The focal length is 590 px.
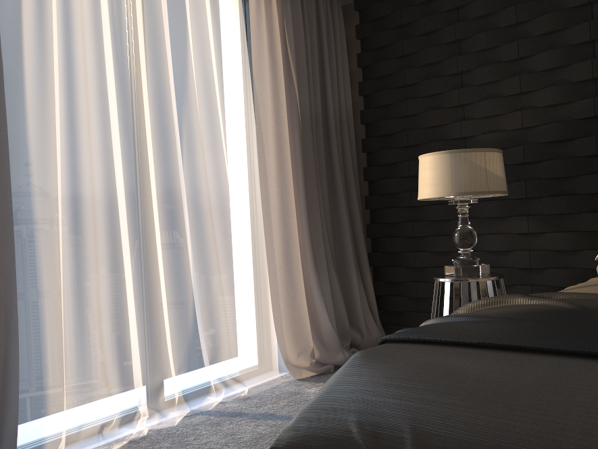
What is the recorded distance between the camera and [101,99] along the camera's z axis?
2662mm

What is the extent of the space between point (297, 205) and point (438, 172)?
1036mm

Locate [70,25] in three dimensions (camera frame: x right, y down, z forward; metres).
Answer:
(-0.95, -0.83, 2.57)

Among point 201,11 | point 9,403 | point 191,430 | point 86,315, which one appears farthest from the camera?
point 201,11

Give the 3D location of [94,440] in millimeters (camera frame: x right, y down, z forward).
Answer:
(-861, 914, 2598)

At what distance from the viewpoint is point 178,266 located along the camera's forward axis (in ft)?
9.76

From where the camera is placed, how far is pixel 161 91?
9.64ft

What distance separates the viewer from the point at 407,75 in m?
3.84

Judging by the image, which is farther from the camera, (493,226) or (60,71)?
(493,226)

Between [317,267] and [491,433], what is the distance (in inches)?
98.8

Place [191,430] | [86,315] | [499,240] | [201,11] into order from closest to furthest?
1. [86,315]
2. [191,430]
3. [201,11]
4. [499,240]

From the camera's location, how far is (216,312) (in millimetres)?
3161

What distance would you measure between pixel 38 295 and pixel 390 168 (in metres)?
2.38

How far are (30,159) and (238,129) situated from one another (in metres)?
1.21

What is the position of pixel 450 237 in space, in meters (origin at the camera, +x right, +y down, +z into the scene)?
(0.95, 0.08, 3.65)

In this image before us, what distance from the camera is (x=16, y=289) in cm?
226

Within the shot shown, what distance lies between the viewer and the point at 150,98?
2949 millimetres

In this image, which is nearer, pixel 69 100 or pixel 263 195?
pixel 69 100

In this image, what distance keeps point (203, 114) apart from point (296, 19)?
1.06m

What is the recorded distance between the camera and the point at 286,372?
12.3 ft

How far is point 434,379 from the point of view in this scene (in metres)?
1.32

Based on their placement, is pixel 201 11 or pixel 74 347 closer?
pixel 74 347

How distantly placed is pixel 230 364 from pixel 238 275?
476mm
